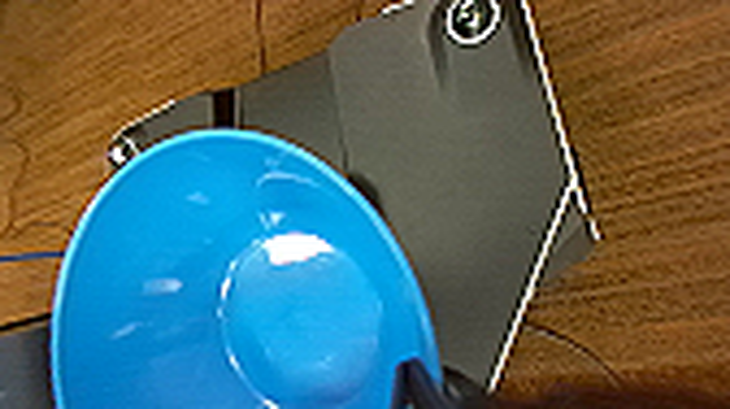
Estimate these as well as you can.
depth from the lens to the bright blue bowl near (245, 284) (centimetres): 19.5
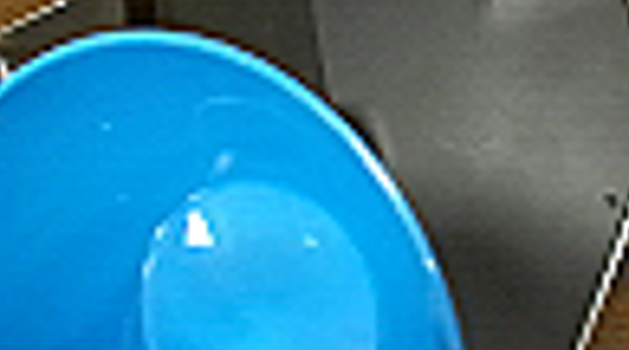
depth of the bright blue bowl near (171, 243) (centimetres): 20.7
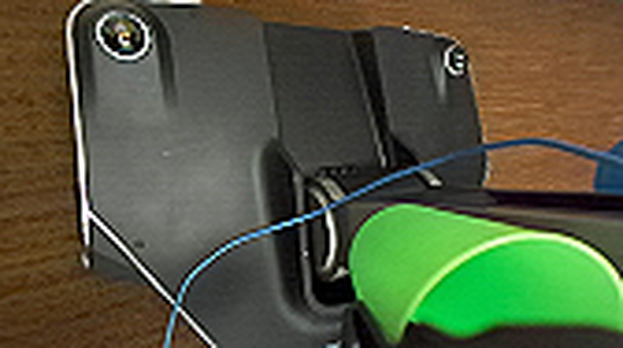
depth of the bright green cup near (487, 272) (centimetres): 16.5
